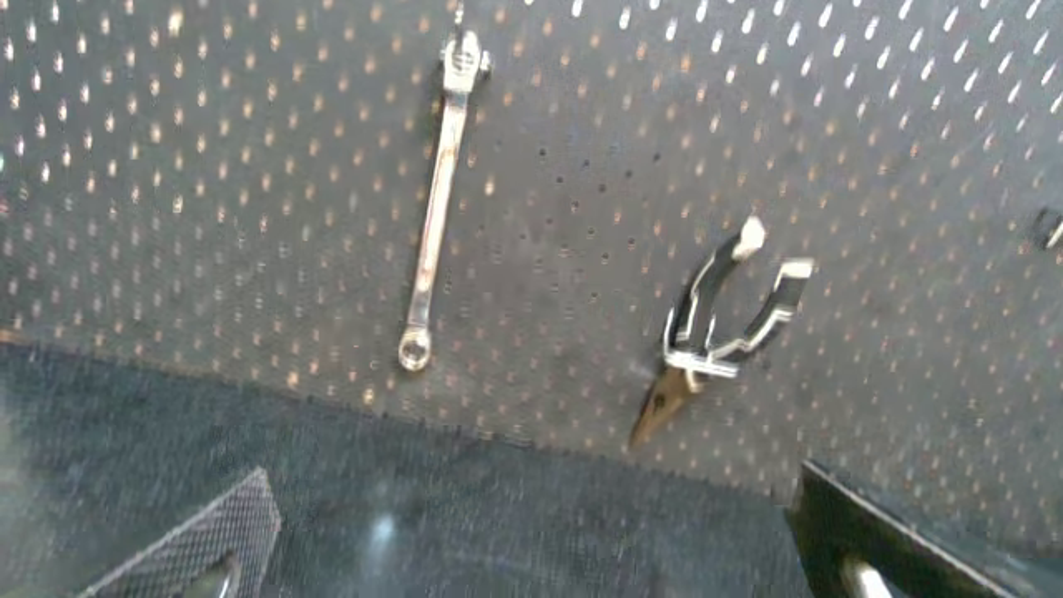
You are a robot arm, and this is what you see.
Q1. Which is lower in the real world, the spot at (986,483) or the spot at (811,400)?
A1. It's the spot at (986,483).

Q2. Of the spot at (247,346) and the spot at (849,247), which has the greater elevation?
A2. The spot at (849,247) is higher.

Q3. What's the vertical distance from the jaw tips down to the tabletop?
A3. The drop is 7.0 in.

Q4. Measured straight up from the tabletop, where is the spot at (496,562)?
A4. It's 0.0 in up.

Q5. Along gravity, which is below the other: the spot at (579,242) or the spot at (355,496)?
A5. The spot at (355,496) is lower.

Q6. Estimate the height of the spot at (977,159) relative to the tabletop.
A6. Its height is 9.8 in.

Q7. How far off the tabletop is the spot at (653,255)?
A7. Its height is 6.0 in.

